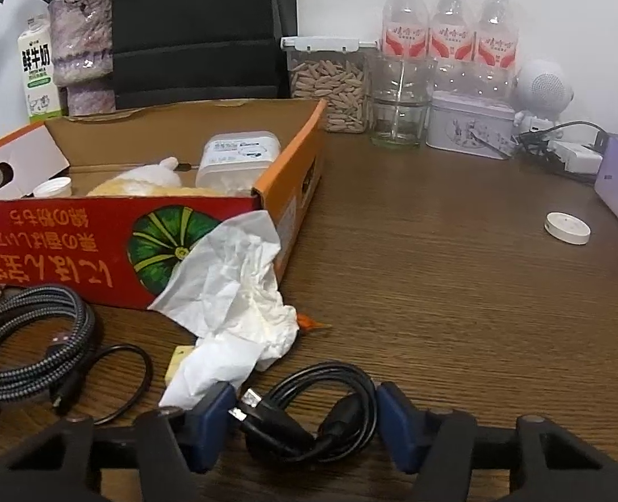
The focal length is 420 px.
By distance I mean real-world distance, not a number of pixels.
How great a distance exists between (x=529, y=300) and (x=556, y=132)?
0.408 meters

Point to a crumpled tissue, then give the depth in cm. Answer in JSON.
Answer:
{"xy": [237, 290], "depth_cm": 17.5}

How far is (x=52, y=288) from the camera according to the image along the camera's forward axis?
0.695 ft

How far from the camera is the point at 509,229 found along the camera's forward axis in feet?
1.009

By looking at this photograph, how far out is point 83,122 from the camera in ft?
1.335

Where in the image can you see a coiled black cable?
(276, 435)

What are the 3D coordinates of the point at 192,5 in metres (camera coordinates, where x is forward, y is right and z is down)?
(0.477, -0.150, -0.328)

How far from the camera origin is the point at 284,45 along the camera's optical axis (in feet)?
1.589

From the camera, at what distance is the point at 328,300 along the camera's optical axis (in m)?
0.230

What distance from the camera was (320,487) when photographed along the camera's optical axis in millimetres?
134

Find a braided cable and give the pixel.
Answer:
(32, 335)

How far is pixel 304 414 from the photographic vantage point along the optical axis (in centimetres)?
16.1

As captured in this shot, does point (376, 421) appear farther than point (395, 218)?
No

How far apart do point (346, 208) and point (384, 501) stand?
236 millimetres

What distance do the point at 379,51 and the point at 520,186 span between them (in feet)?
0.787

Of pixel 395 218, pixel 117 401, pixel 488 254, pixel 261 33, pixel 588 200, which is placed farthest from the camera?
pixel 261 33

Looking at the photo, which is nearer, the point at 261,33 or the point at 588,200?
the point at 588,200

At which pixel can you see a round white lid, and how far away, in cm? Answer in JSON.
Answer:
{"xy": [567, 227], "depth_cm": 29.8}

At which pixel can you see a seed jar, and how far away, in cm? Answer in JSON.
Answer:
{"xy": [330, 86], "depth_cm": 50.3}

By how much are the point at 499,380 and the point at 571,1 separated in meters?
0.583

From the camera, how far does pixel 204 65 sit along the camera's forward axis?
51.4 cm

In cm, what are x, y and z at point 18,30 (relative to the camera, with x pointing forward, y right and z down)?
(63.9, -59.6, -47.8)
